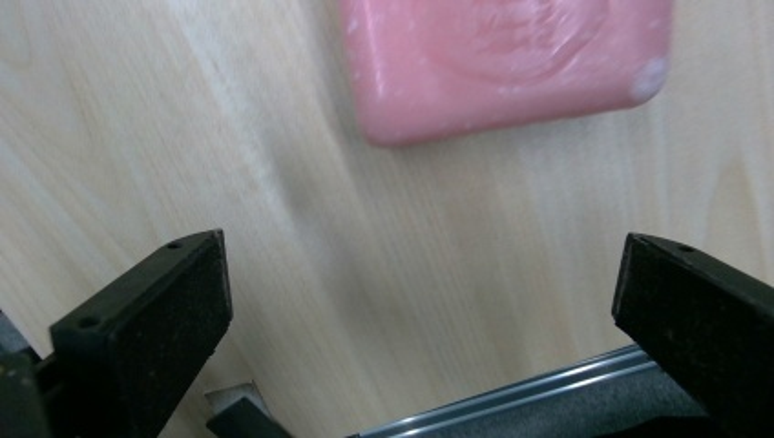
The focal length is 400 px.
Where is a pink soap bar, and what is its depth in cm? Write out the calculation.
Location: (466, 66)
Edges: (351, 73), (665, 73)
Apparent size = 665 − 351 = 314 px
Physical size ≈ 7.3 cm
Distance from the camera = focal length × physical size ÷ apparent size = 400 × 7.3 ÷ 314 = 9.3 cm
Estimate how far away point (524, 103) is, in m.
0.093
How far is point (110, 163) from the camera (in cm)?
12.7
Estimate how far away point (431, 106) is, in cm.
9.4
